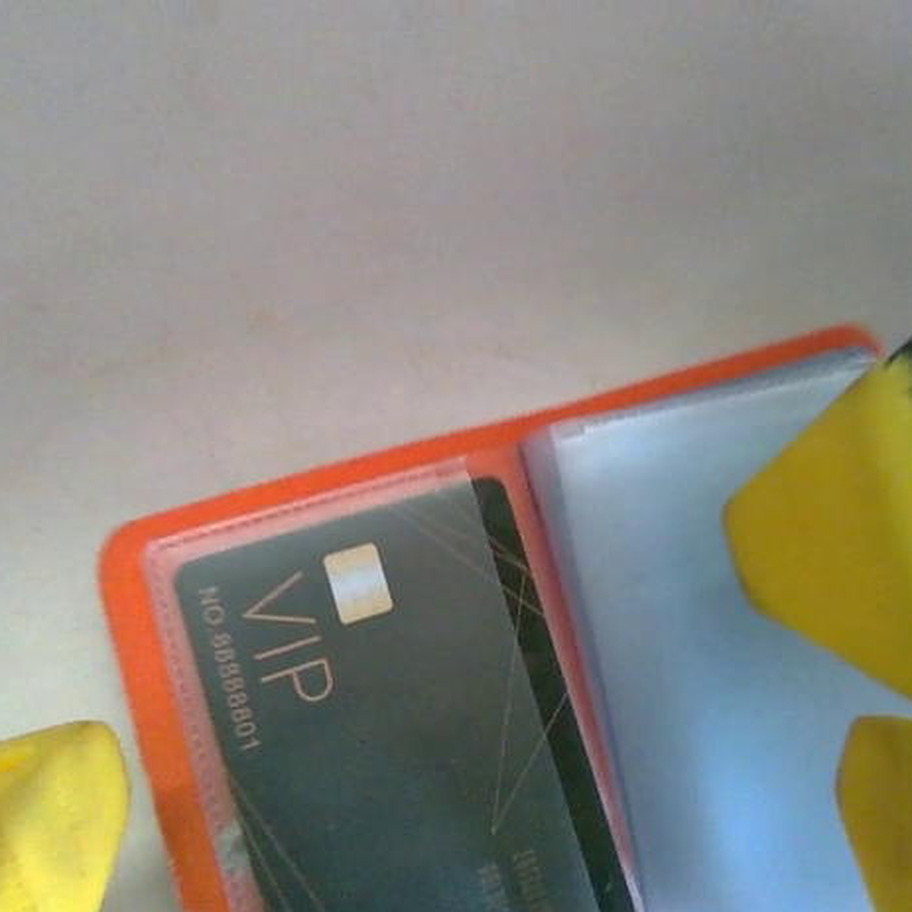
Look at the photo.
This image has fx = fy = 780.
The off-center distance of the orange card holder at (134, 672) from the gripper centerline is 57 mm left.
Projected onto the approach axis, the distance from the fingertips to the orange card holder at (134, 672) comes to 31 mm.
